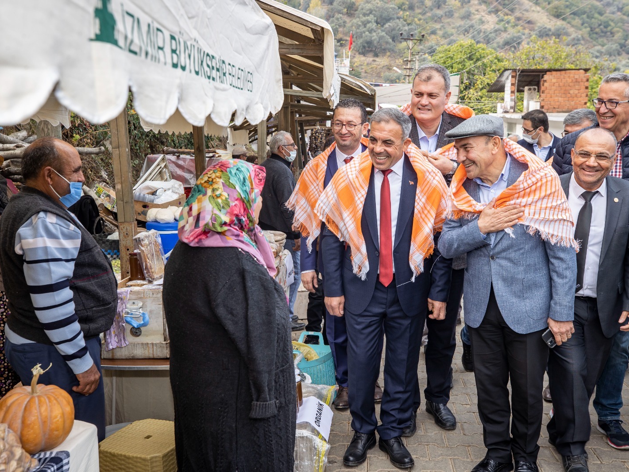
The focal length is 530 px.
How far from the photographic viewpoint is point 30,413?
2.16 metres

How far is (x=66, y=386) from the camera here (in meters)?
2.79

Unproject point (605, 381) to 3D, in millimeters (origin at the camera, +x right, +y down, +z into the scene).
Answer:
(2105, 1052, 3776)

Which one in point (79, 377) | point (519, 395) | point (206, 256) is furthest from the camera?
point (519, 395)

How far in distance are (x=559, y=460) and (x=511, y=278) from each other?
4.69 feet

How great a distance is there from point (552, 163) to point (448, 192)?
152 cm

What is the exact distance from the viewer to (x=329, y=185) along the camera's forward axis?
3.54 m

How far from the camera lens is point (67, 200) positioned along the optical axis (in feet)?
9.23

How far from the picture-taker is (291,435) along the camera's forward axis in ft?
8.54

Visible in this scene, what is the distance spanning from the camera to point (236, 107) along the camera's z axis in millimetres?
2373

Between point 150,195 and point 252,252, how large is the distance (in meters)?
3.24

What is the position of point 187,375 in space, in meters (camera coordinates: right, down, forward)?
(-0.59, 0.65, 2.46)

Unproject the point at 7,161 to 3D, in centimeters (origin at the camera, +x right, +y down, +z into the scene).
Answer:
(-355, -86, 614)

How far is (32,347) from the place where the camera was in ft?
8.85

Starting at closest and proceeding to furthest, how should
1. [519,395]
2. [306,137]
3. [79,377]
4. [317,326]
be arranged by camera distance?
[79,377], [519,395], [317,326], [306,137]

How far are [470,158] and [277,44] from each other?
1.47 metres

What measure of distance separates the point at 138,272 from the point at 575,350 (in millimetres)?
2976

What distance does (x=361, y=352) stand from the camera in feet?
11.6

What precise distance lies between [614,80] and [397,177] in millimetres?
1922

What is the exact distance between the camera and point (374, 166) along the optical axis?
11.2 feet

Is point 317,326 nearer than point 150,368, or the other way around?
point 150,368

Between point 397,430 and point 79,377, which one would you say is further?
point 397,430

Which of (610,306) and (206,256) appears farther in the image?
(610,306)
